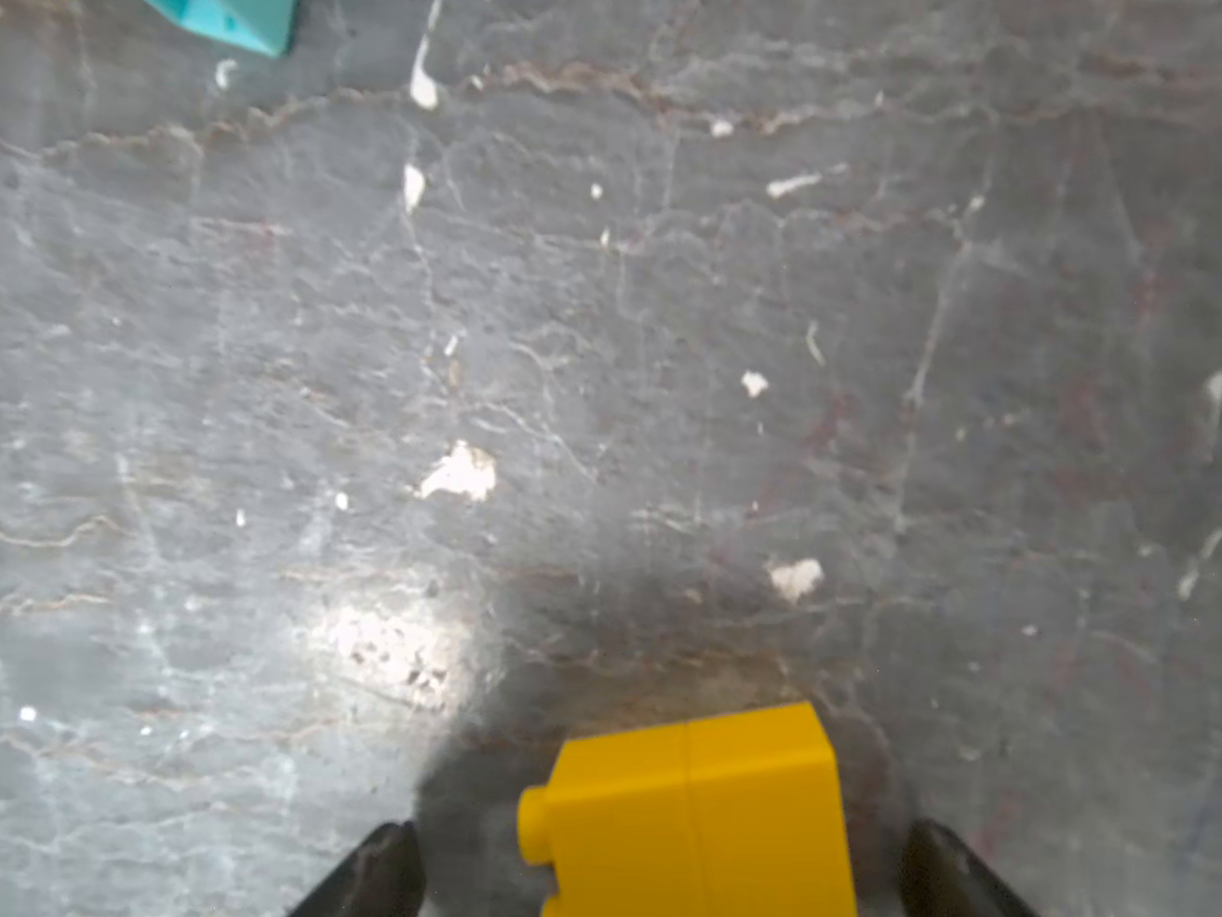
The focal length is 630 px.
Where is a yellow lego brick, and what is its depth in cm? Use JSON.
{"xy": [687, 822], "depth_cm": 8.1}
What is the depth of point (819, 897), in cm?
8.1
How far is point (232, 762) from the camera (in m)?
0.097
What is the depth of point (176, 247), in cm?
8.9
